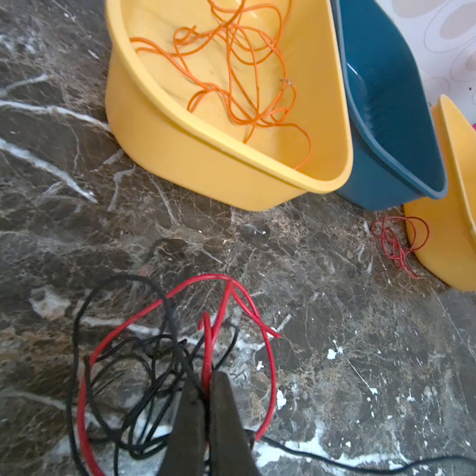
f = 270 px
Prompt: How far must the jaws travel forward to reach the level of the yellow tray @ x=471, y=253? Answer in a sentence.
Response: The yellow tray @ x=471, y=253 lies ahead of the gripper tips, along the gripper axis, by 18.0 cm.

Prompt: Exercise: find the lateral displacement from the fingertips to the yellow tray @ x=471, y=253. Answer in a sentence.
Response: With respect to the gripper tips, the lateral displacement of the yellow tray @ x=471, y=253 is 28.5 cm right.

